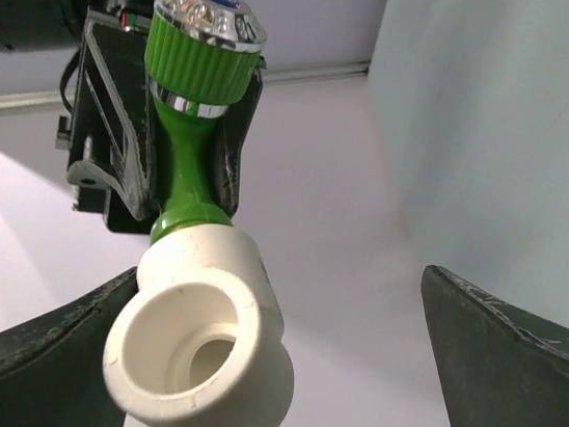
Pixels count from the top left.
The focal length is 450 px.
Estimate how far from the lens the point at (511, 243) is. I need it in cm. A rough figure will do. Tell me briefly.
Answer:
51 cm or so.
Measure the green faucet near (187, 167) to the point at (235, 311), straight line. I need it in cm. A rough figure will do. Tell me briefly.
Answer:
Roughly 7 cm.
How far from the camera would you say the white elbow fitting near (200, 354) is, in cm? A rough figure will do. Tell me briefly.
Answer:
10 cm, roughly.
